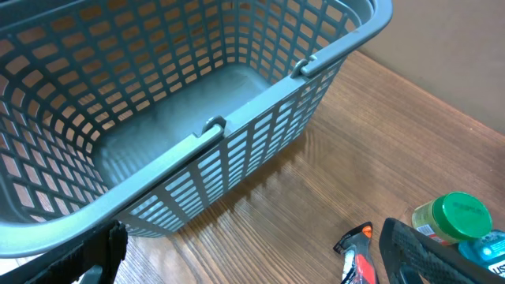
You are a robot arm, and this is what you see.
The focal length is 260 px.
Operator: how far to the blue bottle @ (483, 251) from gripper tips in each direction
Reply in plain English.
Robot: The fingertips need to go 32.4 cm right, 22.1 cm down and 18.3 cm forward.
Operator: How far off are the gripper fingertips from the jar @ (451, 219)? Reply in plain English.
Robot: Distance is 39.1 cm.
